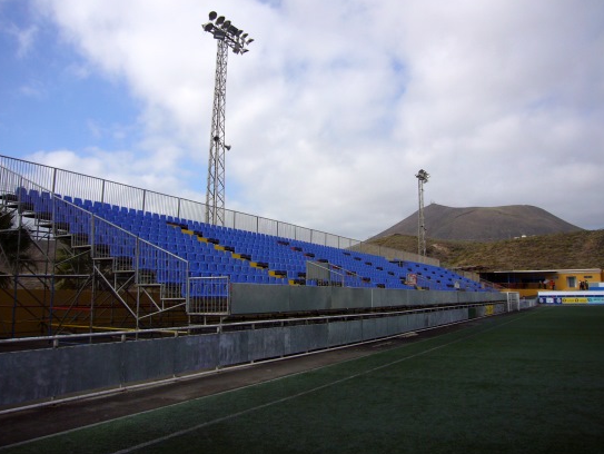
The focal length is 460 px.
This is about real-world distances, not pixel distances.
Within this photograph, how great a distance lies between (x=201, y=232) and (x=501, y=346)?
470 inches

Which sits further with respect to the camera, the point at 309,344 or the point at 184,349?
the point at 309,344

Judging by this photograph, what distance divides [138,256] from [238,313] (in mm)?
3026

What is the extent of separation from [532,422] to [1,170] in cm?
1419

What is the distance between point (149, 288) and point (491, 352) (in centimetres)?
1090

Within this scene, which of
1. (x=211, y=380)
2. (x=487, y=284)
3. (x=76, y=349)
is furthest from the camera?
(x=487, y=284)

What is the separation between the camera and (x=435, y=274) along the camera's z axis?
42.2 m

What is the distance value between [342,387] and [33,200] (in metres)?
10.0

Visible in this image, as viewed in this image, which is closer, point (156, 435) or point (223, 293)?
point (156, 435)

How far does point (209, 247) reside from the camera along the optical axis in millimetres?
17433

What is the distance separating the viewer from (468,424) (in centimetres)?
612

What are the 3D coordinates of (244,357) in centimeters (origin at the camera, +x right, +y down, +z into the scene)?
(-141, 320, 1129)

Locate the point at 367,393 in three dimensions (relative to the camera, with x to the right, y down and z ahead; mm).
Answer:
(1165, 2955, 8208)

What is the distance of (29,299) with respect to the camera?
17.3 m

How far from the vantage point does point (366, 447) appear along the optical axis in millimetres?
5183

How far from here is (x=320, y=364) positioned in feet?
38.5

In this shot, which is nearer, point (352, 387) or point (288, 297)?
point (352, 387)

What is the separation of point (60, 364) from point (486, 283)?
58979mm

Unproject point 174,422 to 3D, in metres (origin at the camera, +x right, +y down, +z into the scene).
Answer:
(-1.75, 2.67, 6.33)

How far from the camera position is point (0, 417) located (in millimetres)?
6584

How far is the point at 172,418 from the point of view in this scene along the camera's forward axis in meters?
6.52

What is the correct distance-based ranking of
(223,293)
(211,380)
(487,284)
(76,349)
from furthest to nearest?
1. (487,284)
2. (223,293)
3. (211,380)
4. (76,349)

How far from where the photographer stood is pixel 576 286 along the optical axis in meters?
67.5
